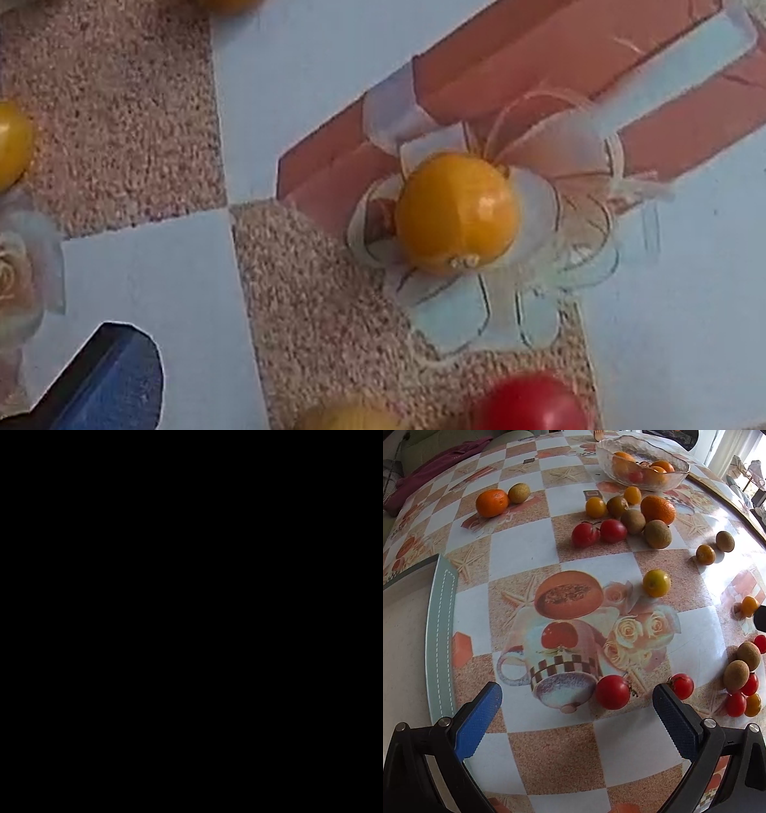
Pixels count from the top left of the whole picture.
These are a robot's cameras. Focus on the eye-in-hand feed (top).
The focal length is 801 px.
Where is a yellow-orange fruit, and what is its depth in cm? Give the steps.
Location: (456, 211)
Edge pixels: (393, 218), (521, 203)
Apparent size = sqrt((521 - 393)^2 + (218 - 203)^2) = 129 px
Physical size ≈ 2.3 cm
Depth = focal length * physical size / apparent size = 801 * 2.3 / 129 = 14.3 cm
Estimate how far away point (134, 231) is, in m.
0.164
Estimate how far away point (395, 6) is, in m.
0.163
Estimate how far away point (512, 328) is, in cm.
14.7
